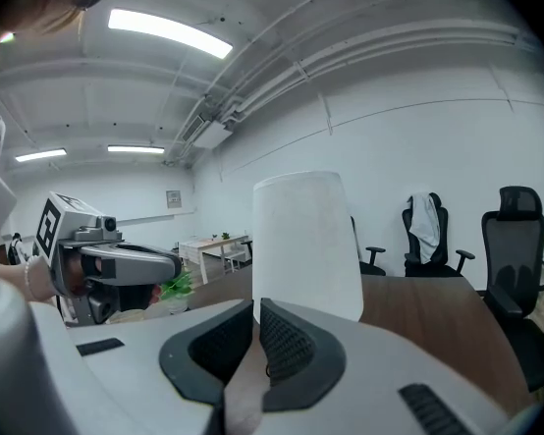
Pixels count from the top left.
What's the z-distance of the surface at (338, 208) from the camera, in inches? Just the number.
5.6
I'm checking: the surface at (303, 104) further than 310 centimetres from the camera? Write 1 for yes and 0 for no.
0
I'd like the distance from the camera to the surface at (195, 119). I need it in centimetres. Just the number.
229.2
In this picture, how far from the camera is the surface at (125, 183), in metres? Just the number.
3.013
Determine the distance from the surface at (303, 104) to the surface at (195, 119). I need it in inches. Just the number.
75.0
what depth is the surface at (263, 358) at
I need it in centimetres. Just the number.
28.9
